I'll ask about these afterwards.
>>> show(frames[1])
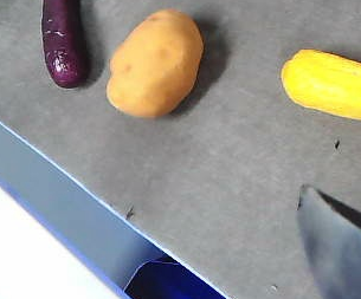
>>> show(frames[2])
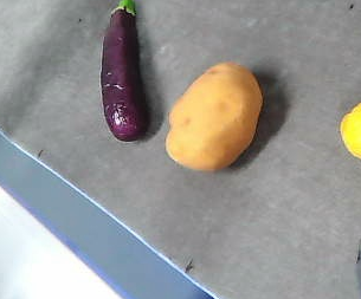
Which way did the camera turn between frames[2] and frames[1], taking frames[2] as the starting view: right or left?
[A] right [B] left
[A]

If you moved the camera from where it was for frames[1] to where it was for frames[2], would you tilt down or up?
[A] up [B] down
[A]

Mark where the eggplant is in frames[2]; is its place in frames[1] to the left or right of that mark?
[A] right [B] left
[B]

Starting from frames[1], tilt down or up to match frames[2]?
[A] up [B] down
[A]

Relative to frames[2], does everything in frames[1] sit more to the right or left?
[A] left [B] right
[A]

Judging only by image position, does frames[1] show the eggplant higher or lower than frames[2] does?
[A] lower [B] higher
[B]

